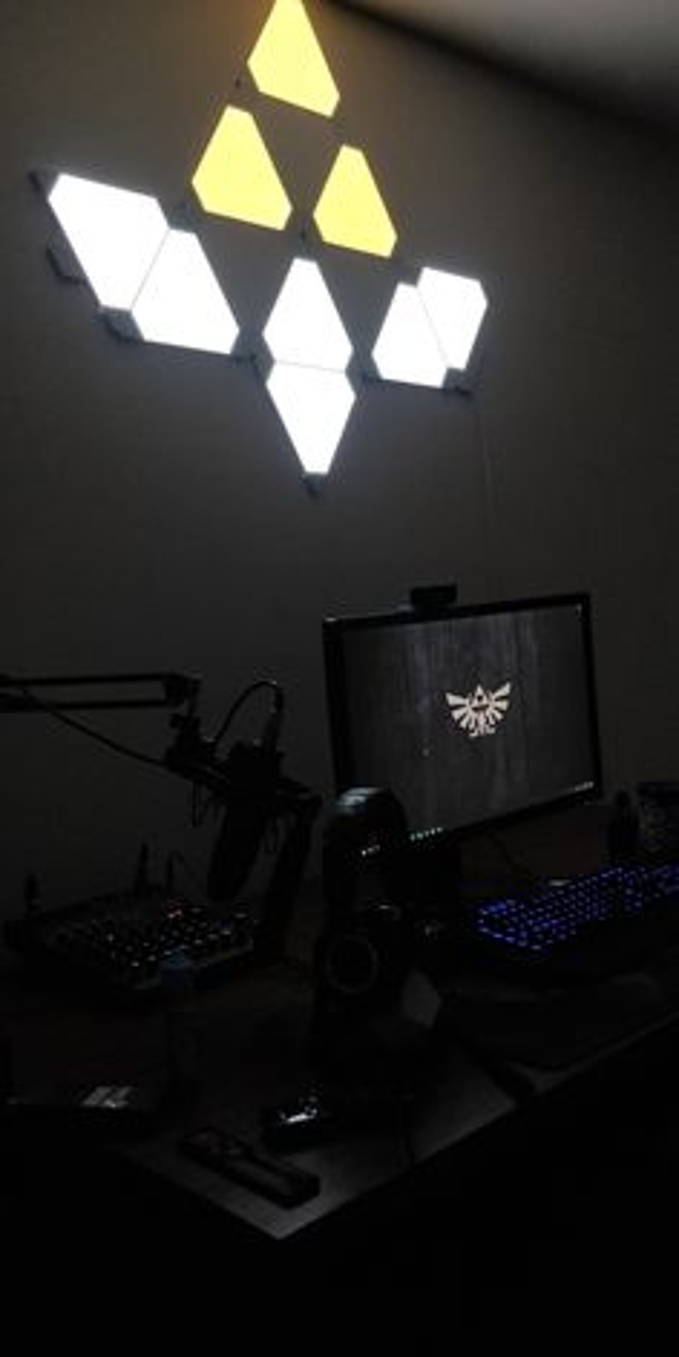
1. Work out how far the microphone at 245,806 is from the computer monitor at 467,711. Report lengths in m.
0.58 meters.
2. Estimate the real-world distance between the white triangular light panel at 107,234 and the triangular led light panel at 240,173. Report lengths in m.
0.32 meters.
3. The microphone or the computer monitor, which one's closer?
The microphone.
4. For a 0.1 meters opening, is the microphone narrow enough? Answer yes or no.
Yes.
